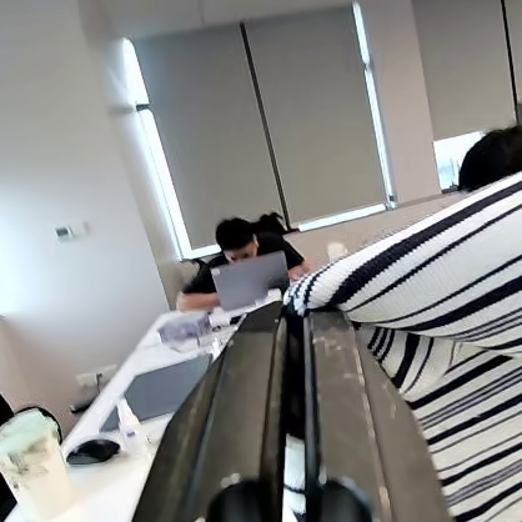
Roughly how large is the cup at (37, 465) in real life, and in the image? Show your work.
Actual size ~ 17.6 cm
Edge pixels: (9, 419), (64, 508)
Size in the image = sqrt((64 - 9)**2 + (508 - 419)**2) = 105 px
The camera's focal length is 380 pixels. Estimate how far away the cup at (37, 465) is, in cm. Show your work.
Distance = focal length * actual size / size in the image = 380 * 17.6 / 105 = 63.7 cm
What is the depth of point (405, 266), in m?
0.094
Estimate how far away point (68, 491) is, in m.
0.644
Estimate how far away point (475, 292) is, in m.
0.098
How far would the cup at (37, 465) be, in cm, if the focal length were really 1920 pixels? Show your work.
Distance = focal length * actual size / size in the image = 1920 * 17.6 / 105 = 321.8 cm
